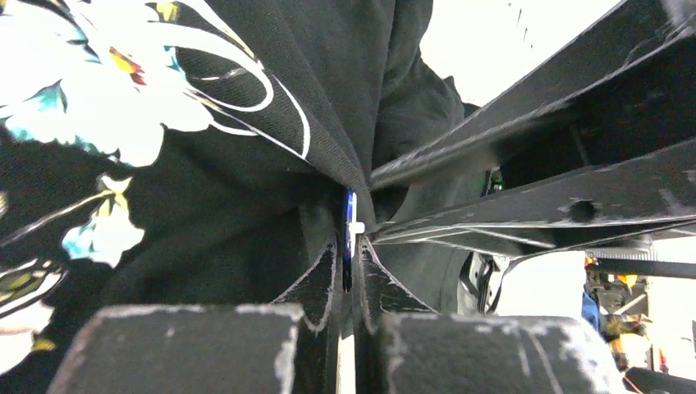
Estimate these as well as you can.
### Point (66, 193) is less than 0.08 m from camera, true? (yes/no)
No

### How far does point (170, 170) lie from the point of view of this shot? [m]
0.121 m.

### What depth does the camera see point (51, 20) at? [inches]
Estimated at 4.1 in.

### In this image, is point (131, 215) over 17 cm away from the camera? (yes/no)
No

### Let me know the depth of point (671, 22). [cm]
It's about 10.0 cm away.

